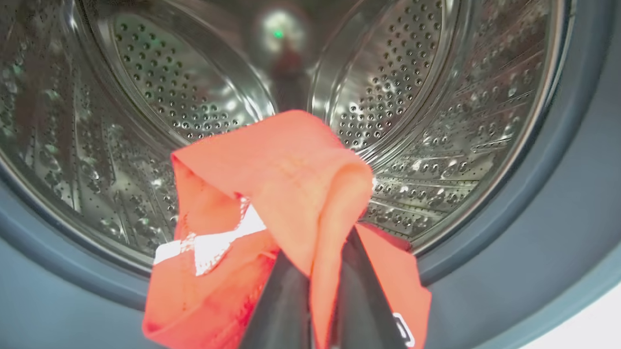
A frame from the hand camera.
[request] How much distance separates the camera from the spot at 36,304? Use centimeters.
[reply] 16.4 cm
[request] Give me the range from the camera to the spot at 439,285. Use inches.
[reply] 6.3 in
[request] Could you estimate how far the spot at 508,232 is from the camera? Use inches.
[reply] 5.2 in
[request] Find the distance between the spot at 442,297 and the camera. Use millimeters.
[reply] 156 mm
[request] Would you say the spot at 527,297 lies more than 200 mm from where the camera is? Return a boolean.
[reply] False
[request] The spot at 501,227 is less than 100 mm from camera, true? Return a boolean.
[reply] False
